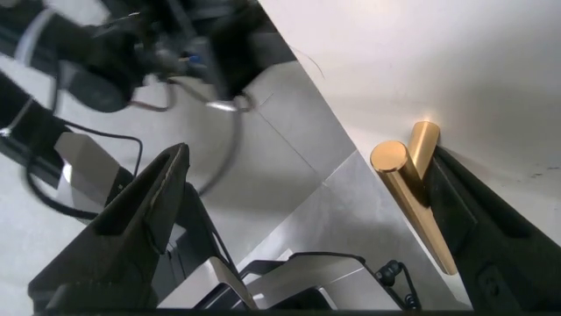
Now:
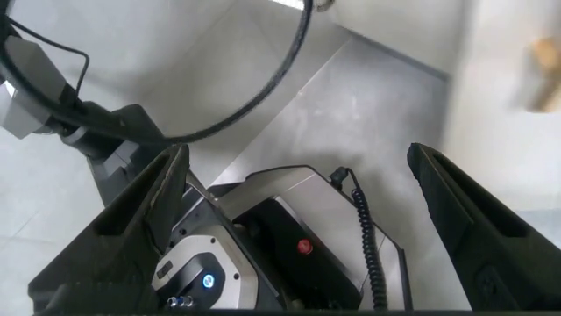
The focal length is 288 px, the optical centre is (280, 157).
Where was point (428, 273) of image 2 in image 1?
out of view
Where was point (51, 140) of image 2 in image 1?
hidden
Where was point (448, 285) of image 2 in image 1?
out of view
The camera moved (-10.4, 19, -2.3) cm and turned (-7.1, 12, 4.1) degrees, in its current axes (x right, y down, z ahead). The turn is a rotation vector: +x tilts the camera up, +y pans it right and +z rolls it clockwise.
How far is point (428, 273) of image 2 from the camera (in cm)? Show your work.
Same point in image 1: out of view, so can't triangulate
Depth by eye ≈ 63.9 cm
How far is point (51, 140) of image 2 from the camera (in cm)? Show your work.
Same point in image 1: hidden, so can't triangulate
Depth by eye ≈ 59.1 cm
